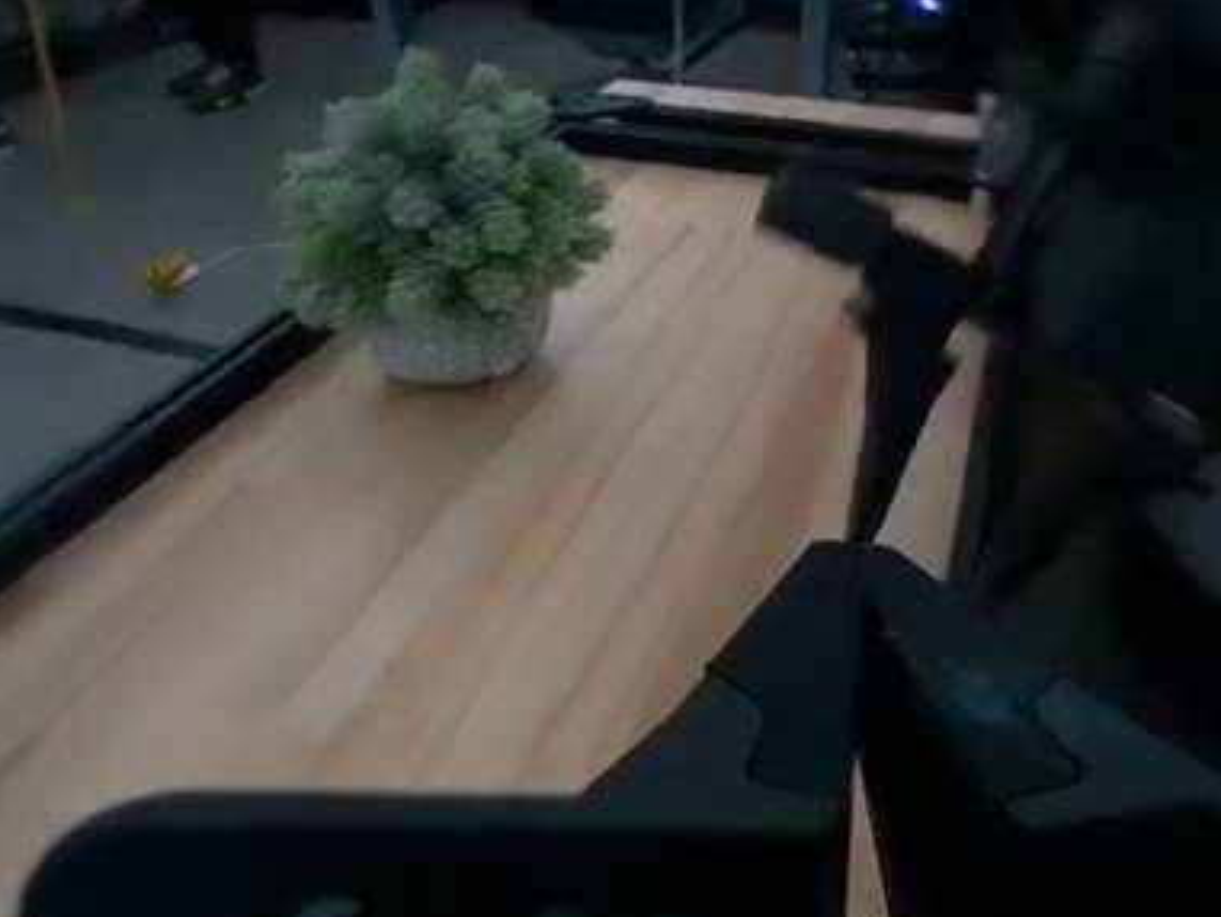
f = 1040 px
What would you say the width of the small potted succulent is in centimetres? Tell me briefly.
10.9 centimetres, roughly.

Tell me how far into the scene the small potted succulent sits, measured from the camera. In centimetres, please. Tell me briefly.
Around 42.6 centimetres.

